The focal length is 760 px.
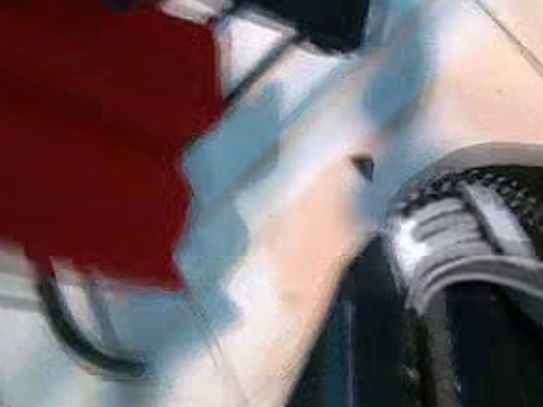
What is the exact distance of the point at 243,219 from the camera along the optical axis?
984 mm

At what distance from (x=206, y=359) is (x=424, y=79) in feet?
1.454

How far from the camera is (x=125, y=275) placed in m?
0.902

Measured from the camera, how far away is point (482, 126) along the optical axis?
0.827m

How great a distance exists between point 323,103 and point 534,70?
27.2 centimetres

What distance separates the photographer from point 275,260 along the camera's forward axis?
3.092ft

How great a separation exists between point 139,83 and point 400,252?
79.8cm

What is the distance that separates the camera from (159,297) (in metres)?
1.031

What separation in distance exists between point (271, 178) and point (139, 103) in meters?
0.205

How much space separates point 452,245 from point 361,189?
2.657ft

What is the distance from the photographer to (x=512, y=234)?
9.4cm

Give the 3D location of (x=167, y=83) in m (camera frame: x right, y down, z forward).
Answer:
(-0.124, -0.145, 0.899)

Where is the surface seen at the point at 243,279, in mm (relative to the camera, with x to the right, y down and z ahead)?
(-34, 94, 963)

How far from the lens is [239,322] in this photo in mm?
951

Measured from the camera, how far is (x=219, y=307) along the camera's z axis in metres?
0.975

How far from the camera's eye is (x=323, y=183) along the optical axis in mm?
927

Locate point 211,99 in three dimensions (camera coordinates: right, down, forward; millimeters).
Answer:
(-76, -135, 965)

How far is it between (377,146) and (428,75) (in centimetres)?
10.5
